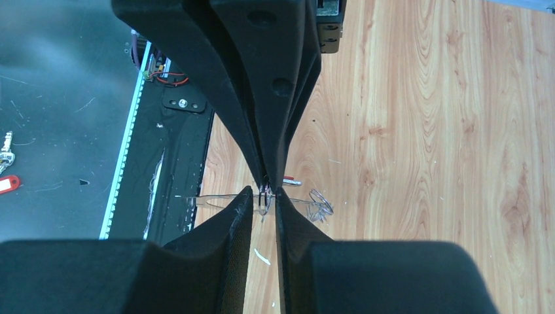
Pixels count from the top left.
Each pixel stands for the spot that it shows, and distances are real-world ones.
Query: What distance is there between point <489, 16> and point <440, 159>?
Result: Somewhere around 33 centimetres.
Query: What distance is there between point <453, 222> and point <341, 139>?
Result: Somewhere around 24 centimetres.
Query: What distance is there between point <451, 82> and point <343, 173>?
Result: Somewhere around 29 centimetres.
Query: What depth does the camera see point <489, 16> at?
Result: Close to 57 centimetres.
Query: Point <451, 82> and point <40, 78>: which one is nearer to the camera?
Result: Going with point <40, 78>.
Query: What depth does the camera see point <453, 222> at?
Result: It's roughly 48 centimetres from the lens.
